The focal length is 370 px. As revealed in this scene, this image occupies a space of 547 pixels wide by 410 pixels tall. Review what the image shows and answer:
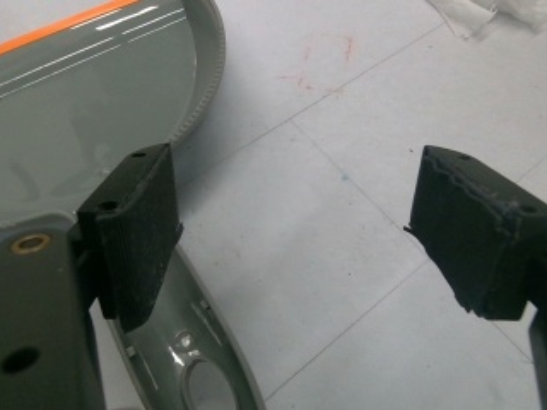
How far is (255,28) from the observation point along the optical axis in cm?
21.8

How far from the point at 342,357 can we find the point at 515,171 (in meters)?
0.117

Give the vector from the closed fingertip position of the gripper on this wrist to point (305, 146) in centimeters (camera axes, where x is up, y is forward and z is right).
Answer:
(2.4, 7.2, 1.1)

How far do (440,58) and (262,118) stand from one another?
106 mm

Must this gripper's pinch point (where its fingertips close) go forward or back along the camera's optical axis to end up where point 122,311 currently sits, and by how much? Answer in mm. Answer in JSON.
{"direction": "back", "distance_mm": 24}

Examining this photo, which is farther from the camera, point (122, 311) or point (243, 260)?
point (243, 260)

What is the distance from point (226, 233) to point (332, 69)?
0.358ft

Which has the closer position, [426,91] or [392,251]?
[392,251]

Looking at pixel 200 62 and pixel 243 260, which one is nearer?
pixel 243 260

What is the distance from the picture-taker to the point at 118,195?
82 mm

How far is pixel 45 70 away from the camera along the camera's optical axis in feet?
0.670

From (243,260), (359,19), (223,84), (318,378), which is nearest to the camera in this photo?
(318,378)

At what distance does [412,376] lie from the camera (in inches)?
5.25

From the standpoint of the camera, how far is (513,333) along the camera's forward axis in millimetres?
139

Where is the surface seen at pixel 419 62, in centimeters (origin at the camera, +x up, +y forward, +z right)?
(7.8, 20.3, 8.0)

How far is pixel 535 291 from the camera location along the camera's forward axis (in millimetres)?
74

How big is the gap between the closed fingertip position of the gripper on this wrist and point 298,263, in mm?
55

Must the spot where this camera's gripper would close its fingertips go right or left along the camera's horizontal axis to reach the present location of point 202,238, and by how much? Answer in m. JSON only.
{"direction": "left", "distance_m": 0.035}

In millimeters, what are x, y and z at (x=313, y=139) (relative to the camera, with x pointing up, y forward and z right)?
(32, 182, 20)

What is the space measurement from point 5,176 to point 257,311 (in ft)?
0.448

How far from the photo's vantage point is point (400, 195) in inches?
6.57

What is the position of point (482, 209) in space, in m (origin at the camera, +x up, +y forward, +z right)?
(-0.001, 0.079, 0.045)

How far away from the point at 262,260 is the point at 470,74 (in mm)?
151

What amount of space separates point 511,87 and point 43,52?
258 mm

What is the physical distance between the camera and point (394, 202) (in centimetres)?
16.6

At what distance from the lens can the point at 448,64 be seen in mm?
202

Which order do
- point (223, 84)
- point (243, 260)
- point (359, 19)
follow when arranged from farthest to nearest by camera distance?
point (359, 19), point (223, 84), point (243, 260)
